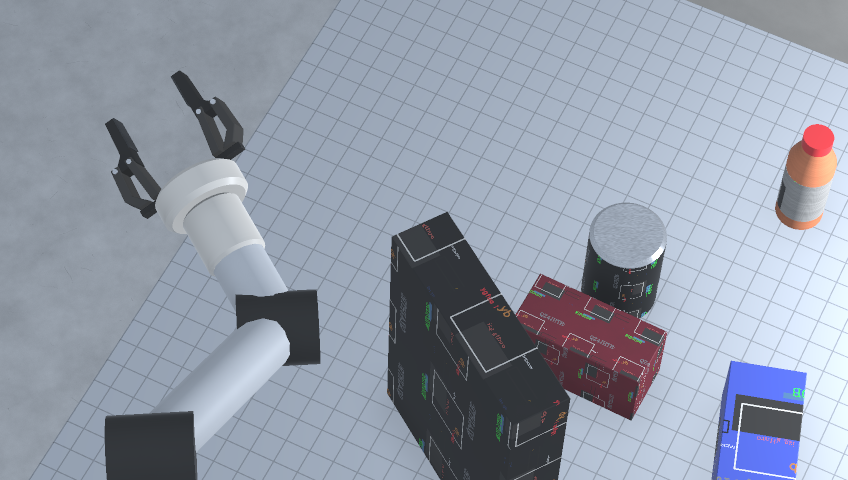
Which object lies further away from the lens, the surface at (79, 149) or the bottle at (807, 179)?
the surface at (79, 149)
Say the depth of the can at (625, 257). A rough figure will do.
8 ft
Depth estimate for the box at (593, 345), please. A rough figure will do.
8 ft
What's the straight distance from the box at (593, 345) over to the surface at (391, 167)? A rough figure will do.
1 ft
